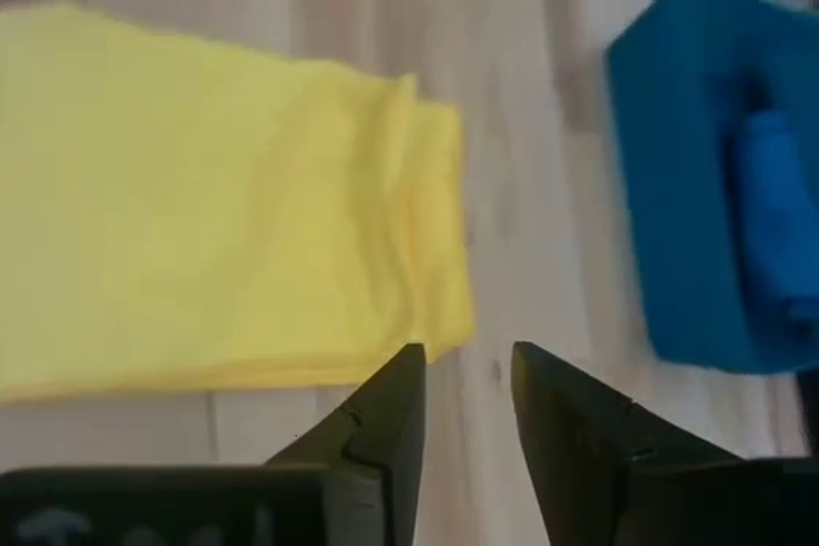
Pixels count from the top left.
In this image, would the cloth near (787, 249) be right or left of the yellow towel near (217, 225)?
right

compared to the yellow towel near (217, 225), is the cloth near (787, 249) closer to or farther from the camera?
farther

